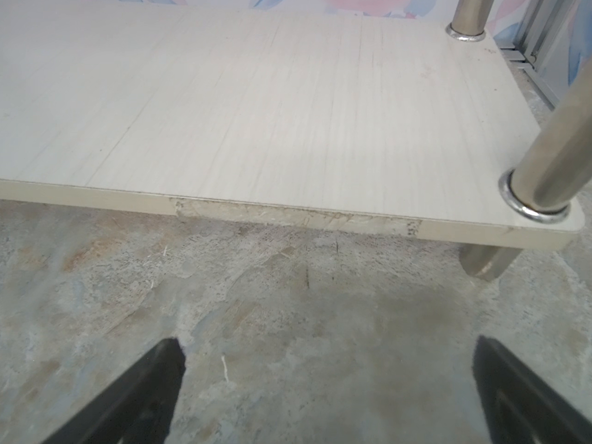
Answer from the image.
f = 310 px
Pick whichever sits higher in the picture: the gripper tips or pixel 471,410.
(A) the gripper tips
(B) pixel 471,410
(A) the gripper tips
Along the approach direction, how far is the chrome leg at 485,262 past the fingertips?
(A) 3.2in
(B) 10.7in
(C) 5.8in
(A) 3.2in
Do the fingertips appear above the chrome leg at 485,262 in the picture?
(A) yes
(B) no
(B) no
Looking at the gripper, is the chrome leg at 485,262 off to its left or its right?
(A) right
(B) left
(A) right
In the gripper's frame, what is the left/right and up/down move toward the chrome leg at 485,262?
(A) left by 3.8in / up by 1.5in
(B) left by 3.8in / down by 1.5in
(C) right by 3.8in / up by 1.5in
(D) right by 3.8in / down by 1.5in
(D) right by 3.8in / down by 1.5in
